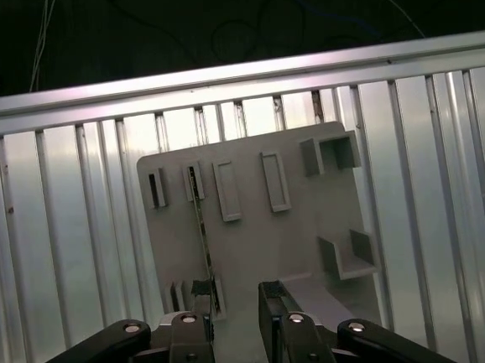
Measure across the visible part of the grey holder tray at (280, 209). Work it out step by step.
Actual size ≈ 20.5 cm
Edge pixels: (156, 268), (362, 230)
Size in pixels = √((362 - 156)² + (268 - 230)²) = 209 px
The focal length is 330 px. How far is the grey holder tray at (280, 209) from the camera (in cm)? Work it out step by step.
Depth = focal length · actual size / size in pixels = 330 · 20.5 / 209 = 32.4 cm
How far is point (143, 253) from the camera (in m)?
0.328
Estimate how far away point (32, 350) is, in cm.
32.2
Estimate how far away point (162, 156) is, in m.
0.322
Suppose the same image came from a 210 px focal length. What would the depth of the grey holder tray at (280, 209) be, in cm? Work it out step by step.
Depth = focal length · actual size / size in pixels = 210 · 20.5 / 209 = 20.6 cm
